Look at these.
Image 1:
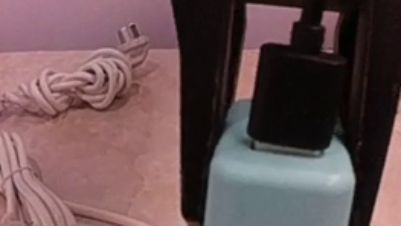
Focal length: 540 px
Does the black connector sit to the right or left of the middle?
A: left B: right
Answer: B
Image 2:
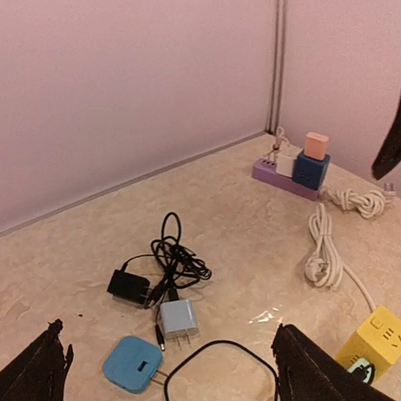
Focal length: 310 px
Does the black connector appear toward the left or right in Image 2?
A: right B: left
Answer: B
